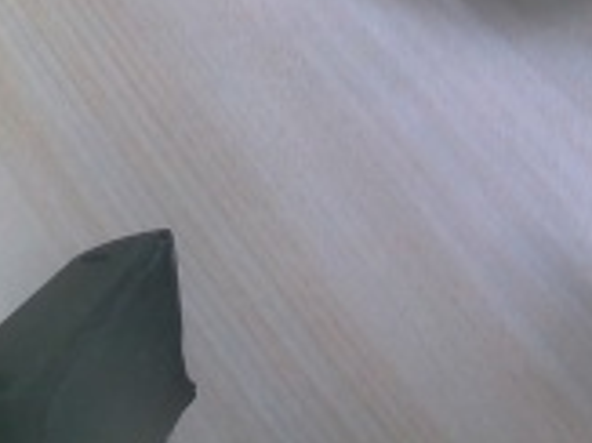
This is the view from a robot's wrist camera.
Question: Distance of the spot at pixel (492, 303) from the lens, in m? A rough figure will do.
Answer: 0.15 meters

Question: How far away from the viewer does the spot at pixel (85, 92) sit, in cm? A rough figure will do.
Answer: 17 centimeters

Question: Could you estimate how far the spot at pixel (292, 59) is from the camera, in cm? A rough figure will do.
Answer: 16 centimeters

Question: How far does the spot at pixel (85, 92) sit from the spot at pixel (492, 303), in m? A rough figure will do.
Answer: 0.09 meters

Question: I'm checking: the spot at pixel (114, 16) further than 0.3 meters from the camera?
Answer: No

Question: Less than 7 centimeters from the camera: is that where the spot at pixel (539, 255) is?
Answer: No

